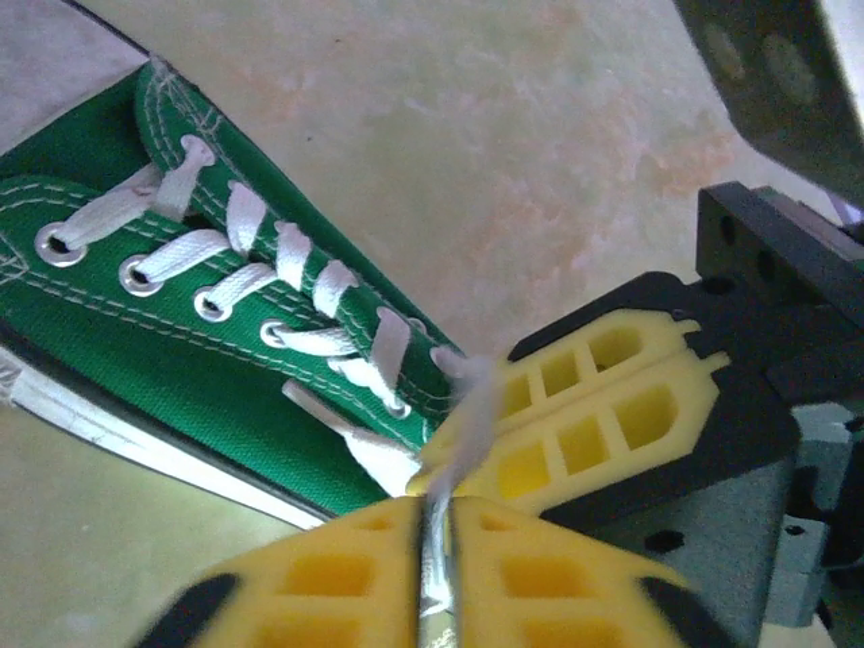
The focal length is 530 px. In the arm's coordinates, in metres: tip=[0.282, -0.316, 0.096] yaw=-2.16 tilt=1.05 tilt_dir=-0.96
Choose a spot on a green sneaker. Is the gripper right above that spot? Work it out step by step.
Green sneaker: pixel (149, 385)
Going straight down, the gripper lands at: (438, 489)
Error right in the image ≈ -0.048 m
Error up in the image ≈ 0.025 m
Image right, in the arm's axes = (cos(yaw), sin(yaw)) = (cos(-2.16), sin(-2.16)) = (-0.556, -0.831)
Image up, in the arm's axes = (-sin(yaw), cos(yaw)) = (0.831, -0.556)
Move = error right * image right + error up * image up = -0.048 * (-0.556, -0.831) + 0.025 * (0.831, -0.556) = (0.047, 0.026) m
Target = tip + move = (0.282, -0.316) + (0.047, 0.026) = (0.329, -0.290) m
Distance to move = sqrt(0.047^2 + 0.026^2) = 0.054 m
Lined up (within 0.02 m)? 0.054 >= 0.02, so no
